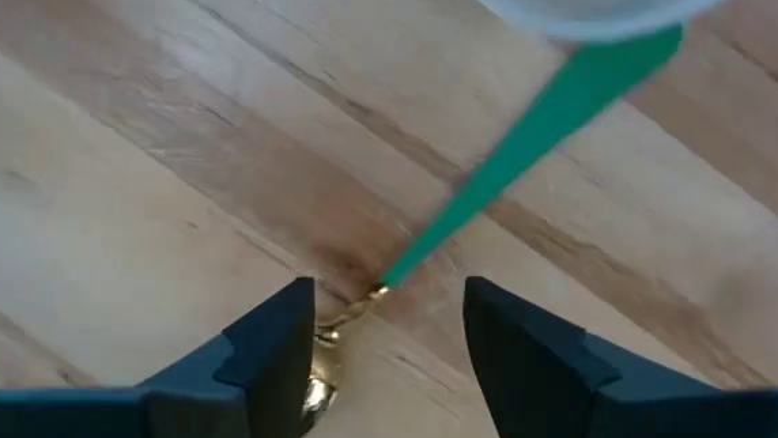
Q: Estimate the vertical offset, in the gripper frame, from the end-effector axis to the green gold spoon @ (531, 136). No need to be exact.
A: 36 mm up.
Q: how much to nudge the hand left or right for the green gold spoon @ (531, 136)
No need to be exact.
A: 37 mm to the right.
Q: How far forward along the gripper's pointing direction does the green gold spoon @ (531, 136) sit relative to the gripper's fingertips? No need to be exact.
A: 20 mm.
